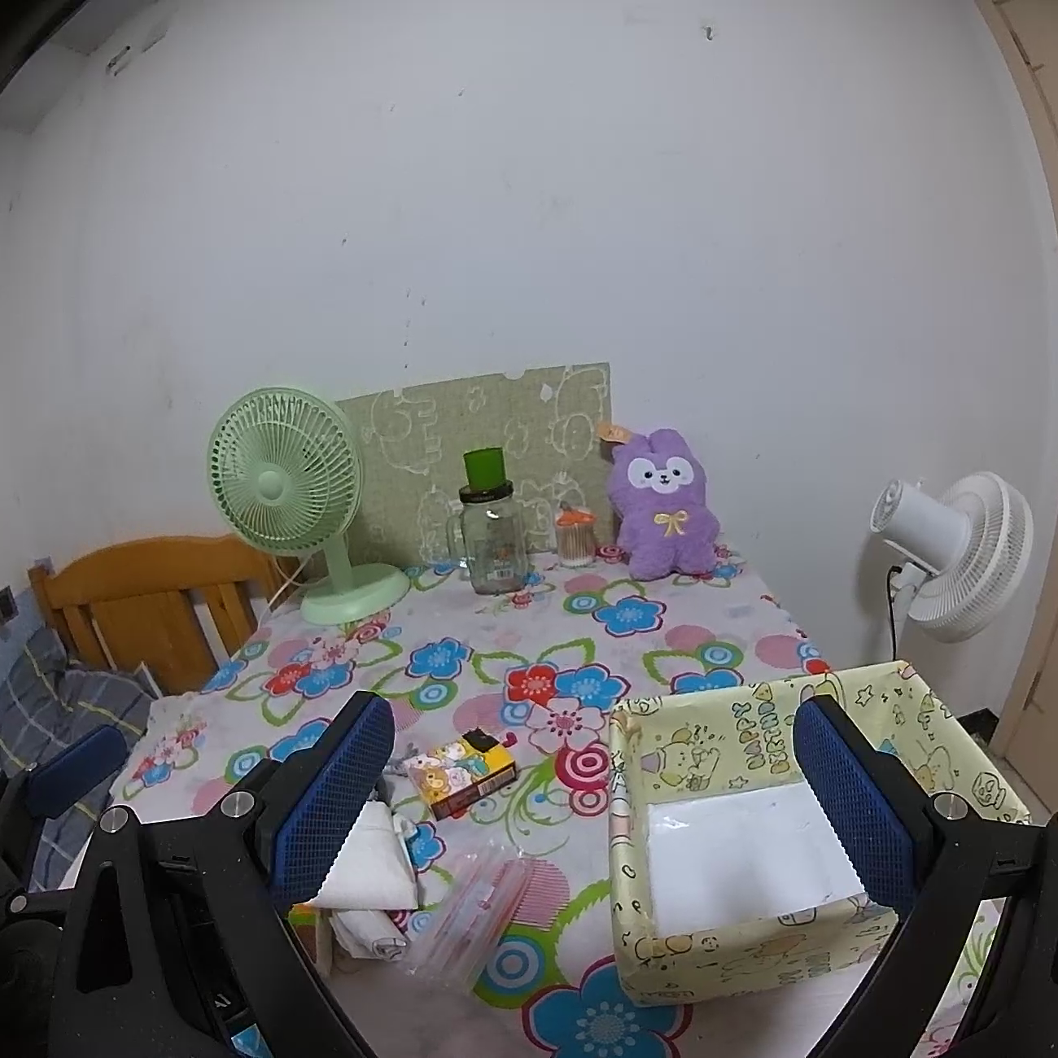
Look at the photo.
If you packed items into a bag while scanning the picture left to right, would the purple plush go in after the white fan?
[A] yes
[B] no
B
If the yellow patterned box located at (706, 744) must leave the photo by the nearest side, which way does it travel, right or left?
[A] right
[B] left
A
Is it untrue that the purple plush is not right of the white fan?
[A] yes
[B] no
B
